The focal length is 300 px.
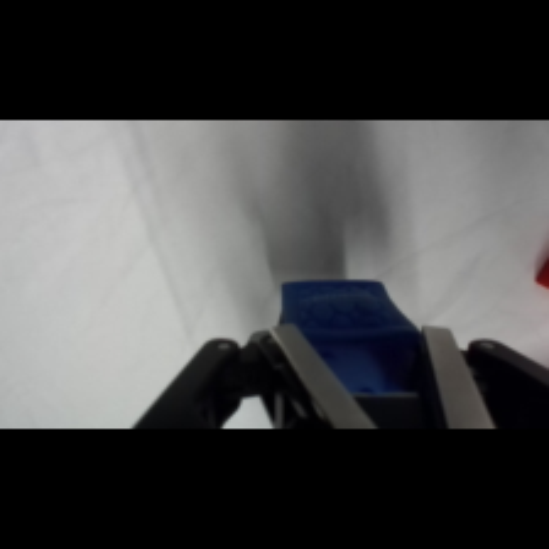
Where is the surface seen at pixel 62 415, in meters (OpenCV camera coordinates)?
(-0.228, 0.147, 0.317)

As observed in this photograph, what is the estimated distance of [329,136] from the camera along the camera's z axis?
204 millimetres

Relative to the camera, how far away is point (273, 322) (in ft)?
0.84

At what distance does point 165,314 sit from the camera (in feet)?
0.87

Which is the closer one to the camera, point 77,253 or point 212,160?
point 212,160

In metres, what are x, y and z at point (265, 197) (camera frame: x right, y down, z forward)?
(-0.007, -0.061, 0.222)

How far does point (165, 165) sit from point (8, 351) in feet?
0.83

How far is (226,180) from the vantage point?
0.723ft

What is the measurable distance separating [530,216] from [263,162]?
0.632 ft

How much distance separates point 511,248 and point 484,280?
28mm

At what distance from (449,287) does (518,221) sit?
0.209 ft

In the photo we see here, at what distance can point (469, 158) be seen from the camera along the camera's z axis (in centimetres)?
20.0

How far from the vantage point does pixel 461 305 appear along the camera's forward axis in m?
0.23

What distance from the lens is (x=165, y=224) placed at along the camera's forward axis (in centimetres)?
23.6

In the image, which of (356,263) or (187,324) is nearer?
(356,263)

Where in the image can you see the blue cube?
(346, 336)

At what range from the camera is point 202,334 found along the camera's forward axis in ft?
0.88

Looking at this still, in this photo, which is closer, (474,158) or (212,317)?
(474,158)
